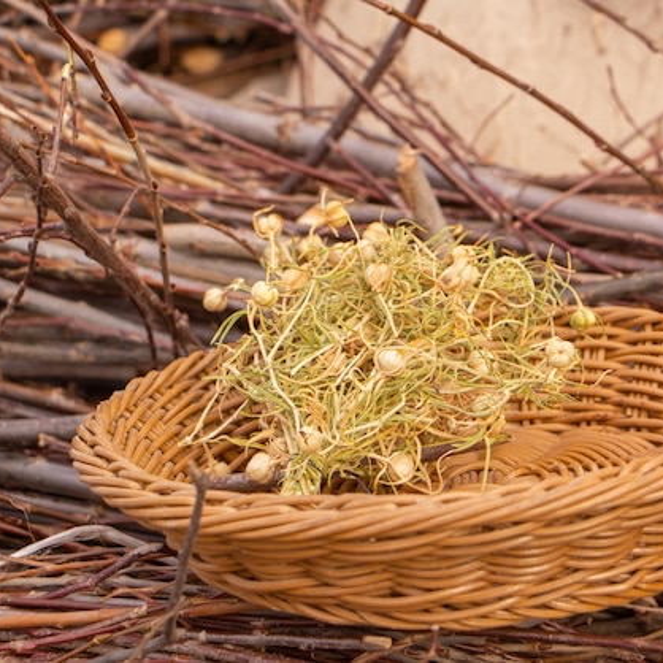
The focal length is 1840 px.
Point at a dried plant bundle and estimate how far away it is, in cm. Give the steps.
Position in the image: (383, 351)
Edges: (218, 383), (589, 313)
Size in pixels = √((589 − 218)² + (383 − 313)²) = 378 px
True size ≈ 15.6 cm
Depth = focal length × true size / size in pixels = 1840 × 15.6 / 378 = 75.9 cm
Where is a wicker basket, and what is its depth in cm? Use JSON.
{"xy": [541, 505], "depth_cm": 63.8}
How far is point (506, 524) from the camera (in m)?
0.646
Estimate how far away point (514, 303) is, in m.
0.811
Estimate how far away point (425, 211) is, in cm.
92.5
